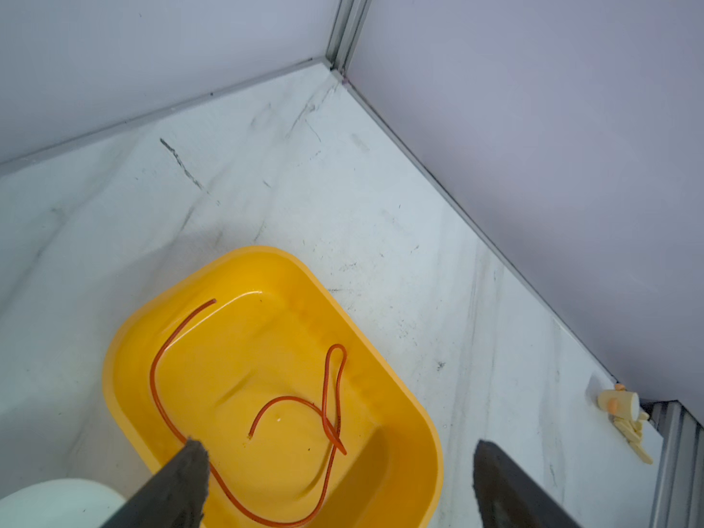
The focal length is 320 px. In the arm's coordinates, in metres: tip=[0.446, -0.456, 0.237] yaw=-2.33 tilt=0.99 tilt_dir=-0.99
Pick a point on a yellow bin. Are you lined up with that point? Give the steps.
Yellow bin: pixel (391, 472)
Going straight down, the gripper lands at: (260, 463)
Offset right in the picture ≈ 0.117 m
Offset up in the picture ≈ -0.009 m
Picture right, in the arm's axes = (cos(yaw), sin(yaw)) = (cos(-2.33), sin(-2.33)) = (-0.688, -0.725)
Picture up, in the arm's axes = (-sin(yaw), cos(yaw)) = (0.725, -0.688)
Move = offset right × picture right + offset up × picture up = 0.117 × (-0.688, -0.725) + (-0.009) × (0.725, -0.688) = (-0.087, -0.079) m
Target = tip + move = (0.446, -0.456) + (-0.087, -0.079) = (0.359, -0.535) m
Length of the move = √((-0.087)² + (-0.079)²) = 0.118 m
Lined up (within 0.02 m)? 0.118 ≥ 0.02, so no
